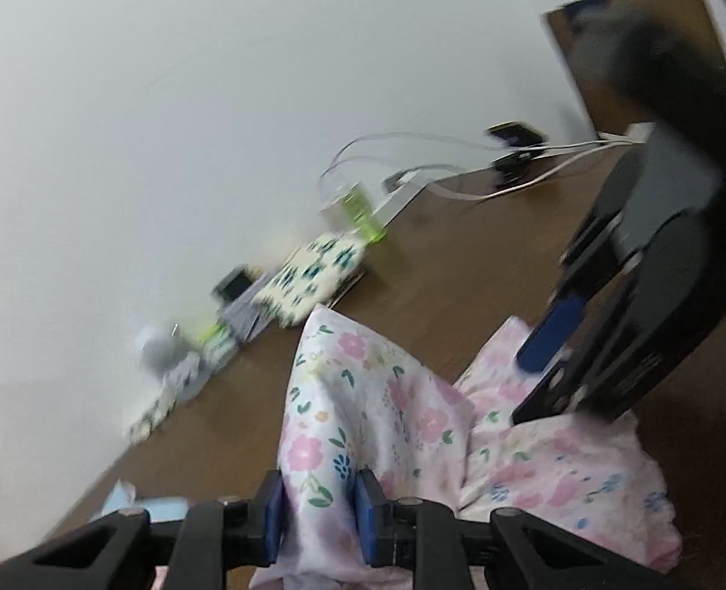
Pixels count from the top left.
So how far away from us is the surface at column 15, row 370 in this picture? Approximately 23in
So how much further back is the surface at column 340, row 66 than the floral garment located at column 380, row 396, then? Approximately 25in
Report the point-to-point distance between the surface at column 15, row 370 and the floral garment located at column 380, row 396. Approximately 28in
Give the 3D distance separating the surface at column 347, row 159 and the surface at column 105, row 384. Approximately 24in
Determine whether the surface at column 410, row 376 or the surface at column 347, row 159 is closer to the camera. The surface at column 410, row 376
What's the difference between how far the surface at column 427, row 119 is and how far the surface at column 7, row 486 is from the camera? Approximately 14in
